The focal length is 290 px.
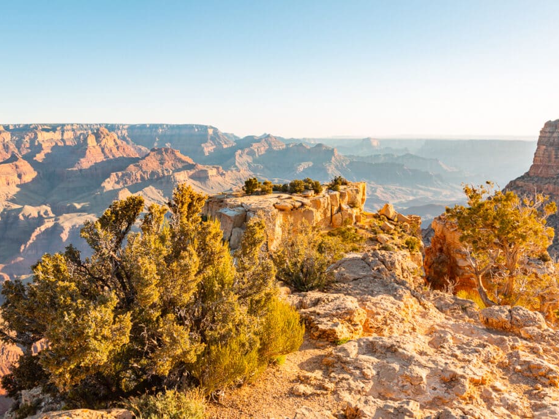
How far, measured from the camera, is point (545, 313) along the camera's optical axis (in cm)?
1552

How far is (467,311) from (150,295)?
12.4 metres

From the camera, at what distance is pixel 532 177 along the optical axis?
226ft

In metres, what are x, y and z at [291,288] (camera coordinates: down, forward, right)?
(3.48, 12.65, 0.53)

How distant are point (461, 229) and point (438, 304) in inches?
257

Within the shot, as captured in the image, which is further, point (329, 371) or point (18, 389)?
point (18, 389)

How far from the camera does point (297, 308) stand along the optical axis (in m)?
10.0

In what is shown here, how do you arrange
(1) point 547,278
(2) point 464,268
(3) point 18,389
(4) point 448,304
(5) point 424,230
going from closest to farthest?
1. (3) point 18,389
2. (4) point 448,304
3. (1) point 547,278
4. (2) point 464,268
5. (5) point 424,230

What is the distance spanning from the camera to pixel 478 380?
6.82 m

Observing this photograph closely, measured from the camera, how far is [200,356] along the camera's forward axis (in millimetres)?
5867

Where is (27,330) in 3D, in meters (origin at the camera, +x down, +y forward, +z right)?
(2.61, 6.03, -5.42)

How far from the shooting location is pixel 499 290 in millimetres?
19470

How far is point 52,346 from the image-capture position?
14.1 ft

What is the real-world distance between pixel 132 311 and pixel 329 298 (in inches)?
279

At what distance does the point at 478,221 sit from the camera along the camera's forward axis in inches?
636

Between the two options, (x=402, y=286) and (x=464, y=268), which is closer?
(x=402, y=286)

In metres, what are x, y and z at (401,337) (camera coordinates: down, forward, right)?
(3.82, 8.62, 3.63)

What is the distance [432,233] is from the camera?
46808mm

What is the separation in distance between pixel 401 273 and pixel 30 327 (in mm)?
14805

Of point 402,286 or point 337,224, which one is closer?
point 402,286

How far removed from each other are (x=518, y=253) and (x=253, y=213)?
15761 mm

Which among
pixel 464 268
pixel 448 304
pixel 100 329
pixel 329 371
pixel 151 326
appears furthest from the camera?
pixel 464 268

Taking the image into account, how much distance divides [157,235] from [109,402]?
3.62 meters
